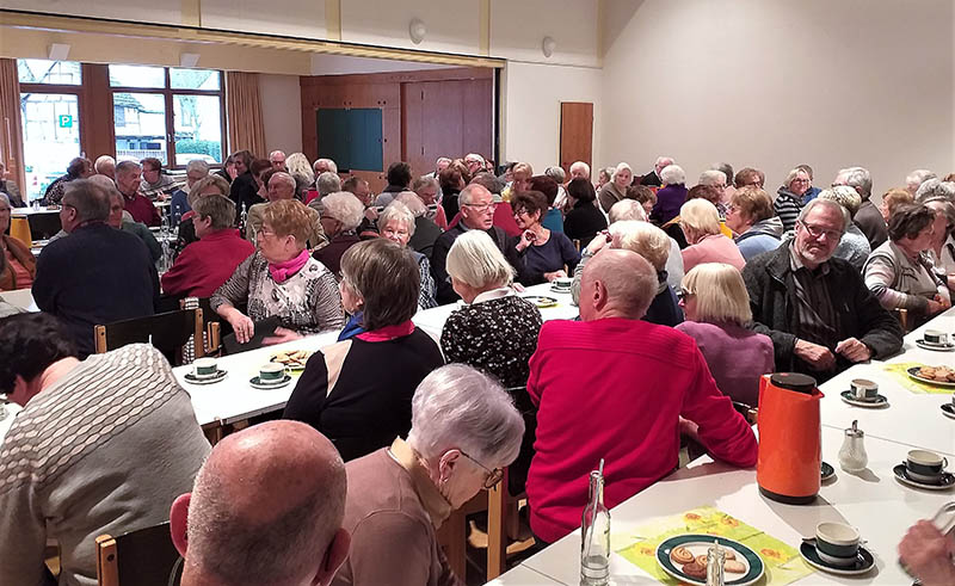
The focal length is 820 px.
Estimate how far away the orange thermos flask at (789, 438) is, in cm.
219.9
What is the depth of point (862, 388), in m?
3.059
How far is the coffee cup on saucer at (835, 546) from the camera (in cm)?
189.2
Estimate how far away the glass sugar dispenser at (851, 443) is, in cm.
244.5
